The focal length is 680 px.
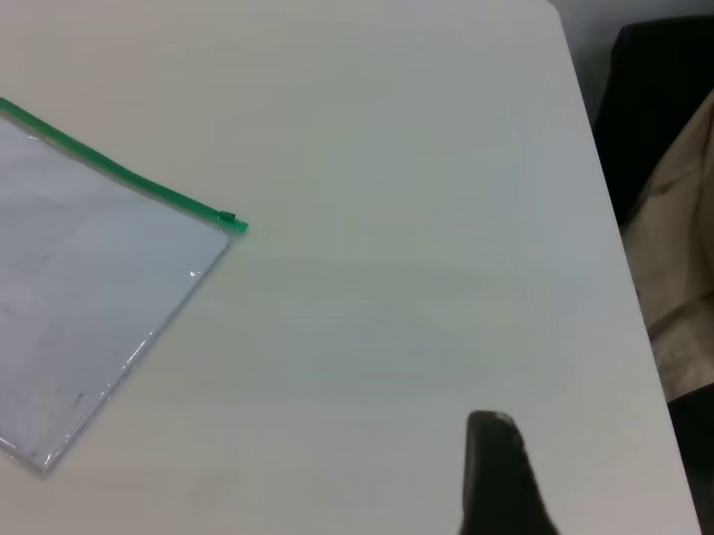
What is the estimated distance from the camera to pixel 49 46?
0.59 metres

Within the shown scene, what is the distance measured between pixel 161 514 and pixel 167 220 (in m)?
0.21

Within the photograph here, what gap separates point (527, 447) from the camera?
0.44m

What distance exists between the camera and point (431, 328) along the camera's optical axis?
0.48m

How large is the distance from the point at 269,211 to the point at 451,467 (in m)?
0.23

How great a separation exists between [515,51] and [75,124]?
1.293 ft

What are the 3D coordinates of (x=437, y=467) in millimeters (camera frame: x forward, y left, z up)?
(430, -55, -123)

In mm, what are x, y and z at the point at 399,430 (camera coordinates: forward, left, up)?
(439, -32, -102)

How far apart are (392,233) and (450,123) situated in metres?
0.13

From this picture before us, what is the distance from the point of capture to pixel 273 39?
617mm

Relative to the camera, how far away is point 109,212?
506 millimetres

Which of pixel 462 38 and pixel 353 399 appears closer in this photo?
pixel 353 399

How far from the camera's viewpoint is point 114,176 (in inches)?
20.57

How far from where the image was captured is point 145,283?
47.8 cm

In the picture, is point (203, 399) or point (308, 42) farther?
point (308, 42)

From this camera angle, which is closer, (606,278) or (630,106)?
(606,278)

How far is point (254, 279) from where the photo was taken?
0.49m
